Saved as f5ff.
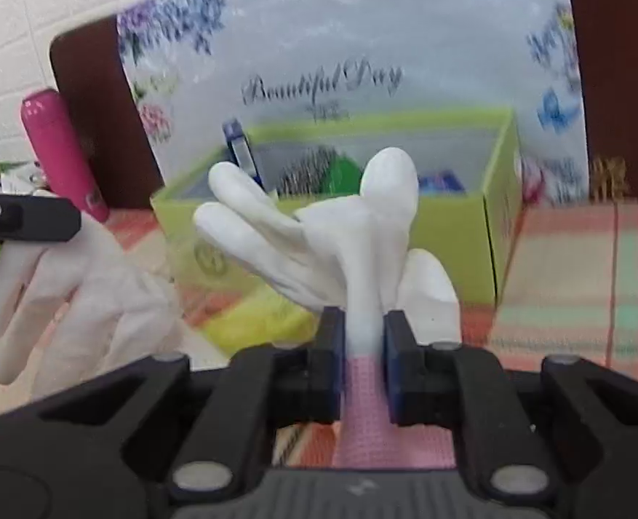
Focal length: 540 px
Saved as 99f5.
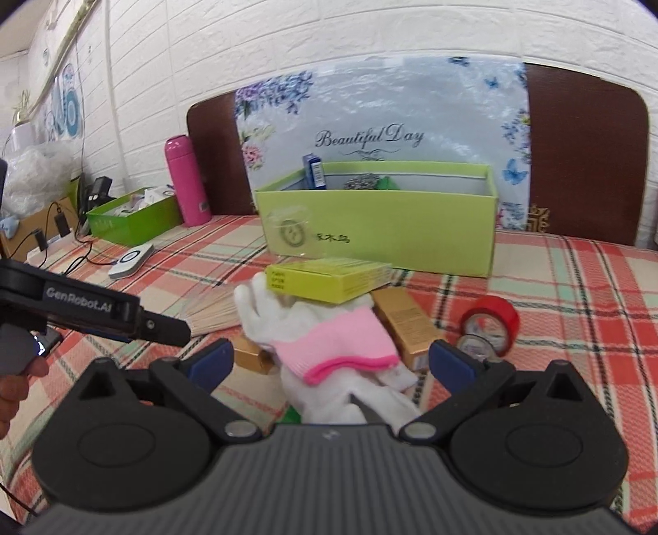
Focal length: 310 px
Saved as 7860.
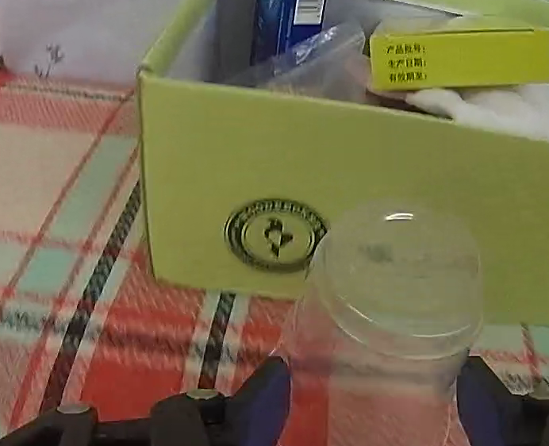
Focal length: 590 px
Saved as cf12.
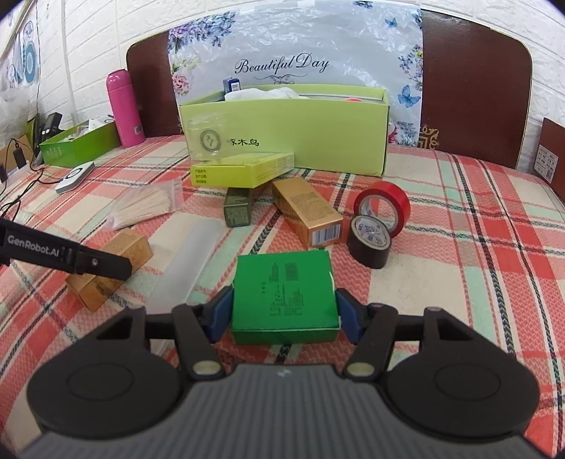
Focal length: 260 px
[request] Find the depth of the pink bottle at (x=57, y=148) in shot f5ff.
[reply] 644 millimetres.
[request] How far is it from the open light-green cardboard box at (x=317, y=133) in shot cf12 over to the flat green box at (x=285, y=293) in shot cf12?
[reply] 215 millimetres.
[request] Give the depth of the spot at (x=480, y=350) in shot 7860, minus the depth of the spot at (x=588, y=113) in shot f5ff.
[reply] -188 millimetres.
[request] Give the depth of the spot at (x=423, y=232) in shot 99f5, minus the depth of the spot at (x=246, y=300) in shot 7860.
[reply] 75 millimetres.
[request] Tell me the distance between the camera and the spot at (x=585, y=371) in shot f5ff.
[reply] 84 millimetres.
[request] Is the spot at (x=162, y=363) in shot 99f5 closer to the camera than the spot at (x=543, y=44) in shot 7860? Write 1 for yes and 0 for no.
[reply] 1
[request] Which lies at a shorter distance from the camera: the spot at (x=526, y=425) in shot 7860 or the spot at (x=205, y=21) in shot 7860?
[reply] The spot at (x=526, y=425) in shot 7860.
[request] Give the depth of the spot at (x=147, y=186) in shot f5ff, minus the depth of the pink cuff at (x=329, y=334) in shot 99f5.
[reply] 491 millimetres.
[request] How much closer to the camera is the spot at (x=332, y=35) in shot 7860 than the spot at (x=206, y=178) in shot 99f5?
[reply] 376 millimetres.
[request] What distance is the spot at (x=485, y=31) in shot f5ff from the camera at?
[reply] 404 millimetres.
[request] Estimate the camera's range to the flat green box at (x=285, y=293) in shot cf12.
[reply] 134 millimetres.
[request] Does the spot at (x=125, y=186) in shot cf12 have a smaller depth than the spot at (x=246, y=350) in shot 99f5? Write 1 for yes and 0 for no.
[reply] 0
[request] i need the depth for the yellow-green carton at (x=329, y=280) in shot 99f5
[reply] 215 millimetres.
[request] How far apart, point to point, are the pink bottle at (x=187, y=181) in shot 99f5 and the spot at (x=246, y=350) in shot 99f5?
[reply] 479 millimetres.
